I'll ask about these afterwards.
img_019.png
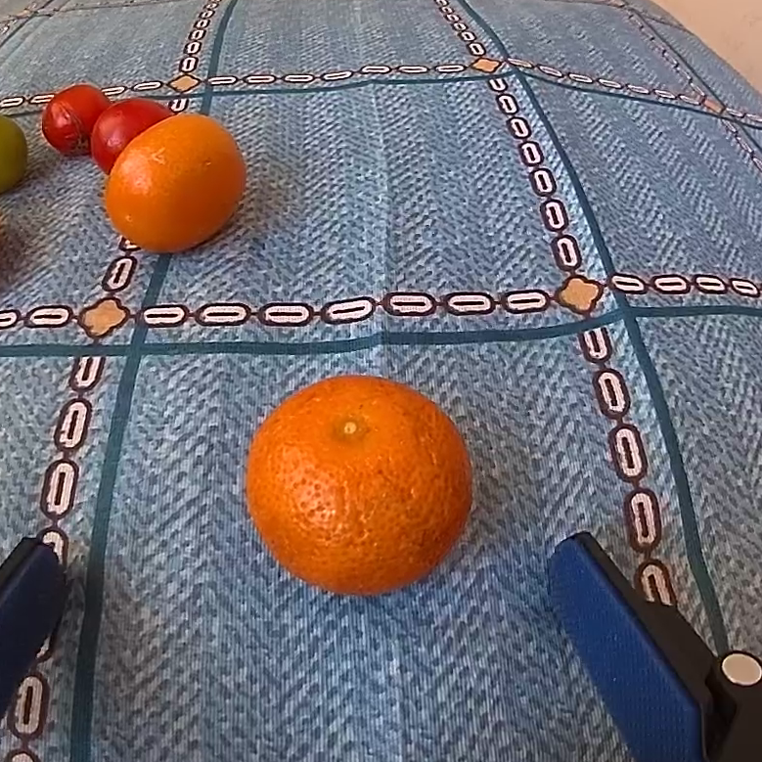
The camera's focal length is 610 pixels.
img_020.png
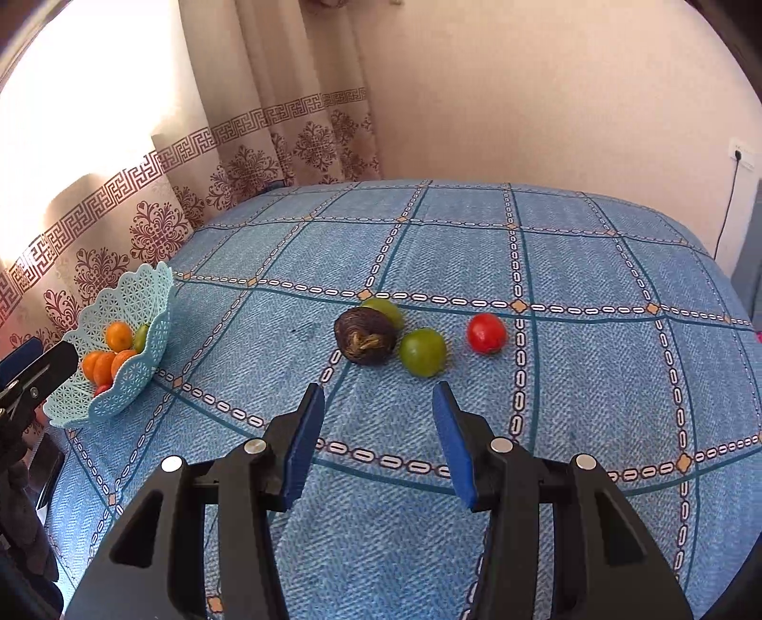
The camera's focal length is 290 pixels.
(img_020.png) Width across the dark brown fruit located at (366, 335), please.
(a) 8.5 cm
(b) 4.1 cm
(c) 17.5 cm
b
